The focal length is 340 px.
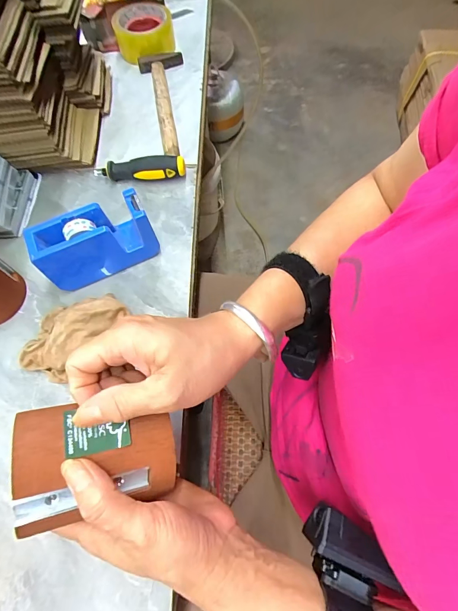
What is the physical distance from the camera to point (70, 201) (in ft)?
1.531

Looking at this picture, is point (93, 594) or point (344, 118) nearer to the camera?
point (93, 594)

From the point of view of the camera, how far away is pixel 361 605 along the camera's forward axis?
217mm

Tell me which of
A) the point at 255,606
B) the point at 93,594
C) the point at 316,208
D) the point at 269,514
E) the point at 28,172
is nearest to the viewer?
the point at 255,606

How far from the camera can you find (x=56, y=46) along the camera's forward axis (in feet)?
1.383

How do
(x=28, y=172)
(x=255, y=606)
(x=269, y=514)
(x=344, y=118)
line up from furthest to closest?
(x=344, y=118) > (x=28, y=172) > (x=269, y=514) > (x=255, y=606)

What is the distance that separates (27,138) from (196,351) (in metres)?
0.393

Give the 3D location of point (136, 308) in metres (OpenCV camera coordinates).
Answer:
(-0.110, 0.003, 0.399)

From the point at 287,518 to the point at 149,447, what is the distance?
26.2cm

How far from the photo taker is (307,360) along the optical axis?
292 millimetres

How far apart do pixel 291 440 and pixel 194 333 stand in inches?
7.13

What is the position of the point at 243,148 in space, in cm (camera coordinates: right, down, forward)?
(6.2, -66.6, 142.2)

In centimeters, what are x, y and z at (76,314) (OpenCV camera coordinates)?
(-16.1, 1.0, 35.5)

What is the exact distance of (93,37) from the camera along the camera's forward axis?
22.59 inches

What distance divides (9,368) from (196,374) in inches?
11.00

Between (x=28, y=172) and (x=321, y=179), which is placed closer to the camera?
(x=28, y=172)

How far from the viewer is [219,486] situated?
1.605ft

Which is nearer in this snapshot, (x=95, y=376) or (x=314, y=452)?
(x=95, y=376)

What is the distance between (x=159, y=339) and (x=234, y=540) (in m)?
0.153

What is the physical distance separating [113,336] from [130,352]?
0.016 meters

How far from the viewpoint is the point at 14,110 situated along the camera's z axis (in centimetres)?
38.8

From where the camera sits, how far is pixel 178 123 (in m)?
0.514

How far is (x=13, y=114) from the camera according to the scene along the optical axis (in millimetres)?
392
